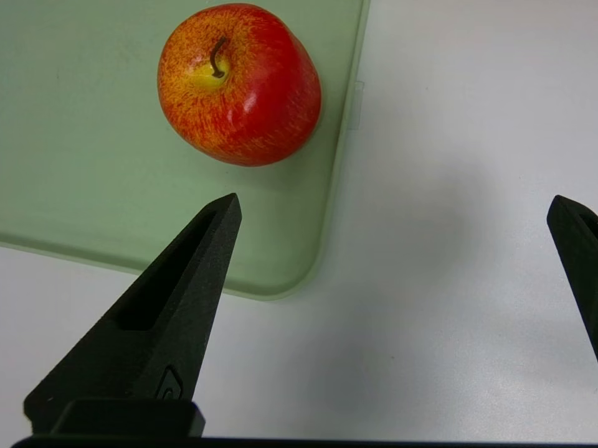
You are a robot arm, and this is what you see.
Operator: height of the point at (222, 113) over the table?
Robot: About 70 mm
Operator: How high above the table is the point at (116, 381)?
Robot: About 177 mm
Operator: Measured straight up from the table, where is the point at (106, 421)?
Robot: About 185 mm
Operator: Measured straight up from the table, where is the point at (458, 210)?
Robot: About 0 mm
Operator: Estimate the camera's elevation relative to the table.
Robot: About 234 mm
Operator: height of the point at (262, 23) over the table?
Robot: About 70 mm
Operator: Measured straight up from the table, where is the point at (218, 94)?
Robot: About 70 mm
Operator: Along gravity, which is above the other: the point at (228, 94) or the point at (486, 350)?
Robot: The point at (228, 94)
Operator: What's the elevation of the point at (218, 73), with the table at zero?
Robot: About 62 mm
